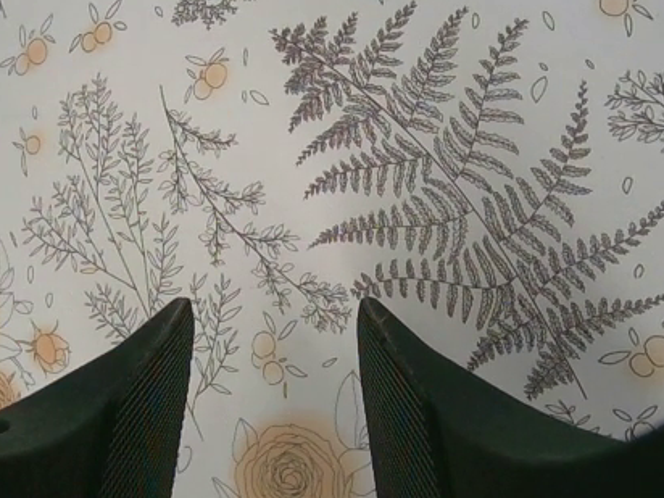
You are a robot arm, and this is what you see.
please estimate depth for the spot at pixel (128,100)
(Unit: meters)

Approximately 0.254 meters.

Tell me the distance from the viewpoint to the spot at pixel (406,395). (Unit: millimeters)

93 millimeters or so.

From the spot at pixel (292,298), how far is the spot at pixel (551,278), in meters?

They're about 0.086 meters apart.

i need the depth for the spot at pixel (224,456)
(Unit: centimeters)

The depth is 23.1 centimeters.

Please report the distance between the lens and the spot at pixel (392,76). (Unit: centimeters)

The spot at pixel (392,76) sits about 22.0 centimeters away.

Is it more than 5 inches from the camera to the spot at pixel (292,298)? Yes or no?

Yes

